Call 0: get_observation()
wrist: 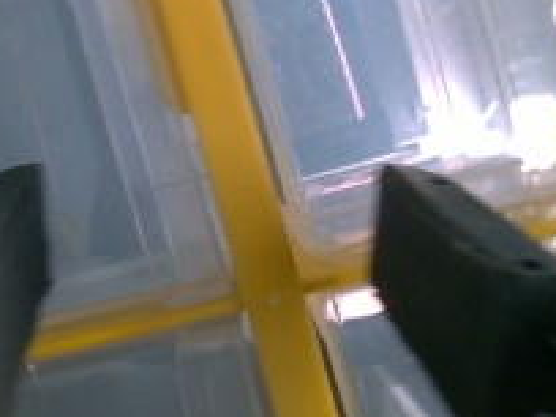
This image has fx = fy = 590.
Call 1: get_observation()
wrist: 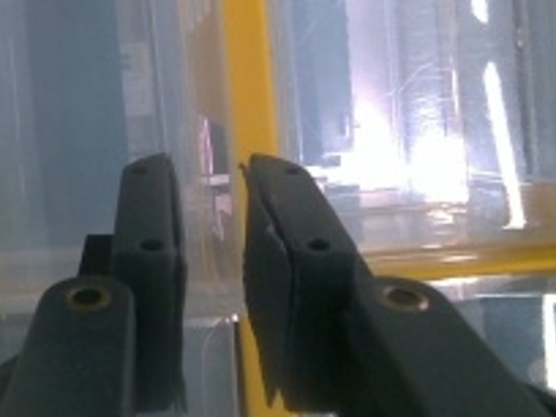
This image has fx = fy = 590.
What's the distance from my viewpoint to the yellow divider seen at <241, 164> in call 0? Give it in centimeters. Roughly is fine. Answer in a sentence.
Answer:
The yellow divider seen at <241, 164> in call 0 lies at roughly 11 centimeters from the camera.
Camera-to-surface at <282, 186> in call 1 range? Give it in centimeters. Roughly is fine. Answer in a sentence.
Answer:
Along the camera's viewing axis, the surface at <282, 186> in call 1 is 9 centimeters out.
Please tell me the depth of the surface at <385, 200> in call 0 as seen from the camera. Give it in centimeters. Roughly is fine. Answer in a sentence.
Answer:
The range from the camera to the surface at <385, 200> in call 0 is 9 centimeters.
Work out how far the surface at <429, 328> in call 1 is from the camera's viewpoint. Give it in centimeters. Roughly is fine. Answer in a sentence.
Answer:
The camera is separated from the surface at <429, 328> in call 1 by 7 centimeters.
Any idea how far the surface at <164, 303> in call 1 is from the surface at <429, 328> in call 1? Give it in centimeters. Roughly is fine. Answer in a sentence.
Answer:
The distance of the surface at <164, 303> in call 1 from the surface at <429, 328> in call 1 is about 3 centimeters.
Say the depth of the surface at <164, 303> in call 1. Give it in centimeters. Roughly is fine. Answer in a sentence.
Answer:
The distance between the lens and the surface at <164, 303> in call 1 is 8 centimeters.
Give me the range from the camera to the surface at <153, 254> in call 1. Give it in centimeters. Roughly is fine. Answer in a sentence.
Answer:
The surface at <153, 254> in call 1 is at a depth of 8 centimeters.
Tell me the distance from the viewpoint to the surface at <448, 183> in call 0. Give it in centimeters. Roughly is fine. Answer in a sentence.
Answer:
The image puts the surface at <448, 183> in call 0 at a depth of 9 centimeters.
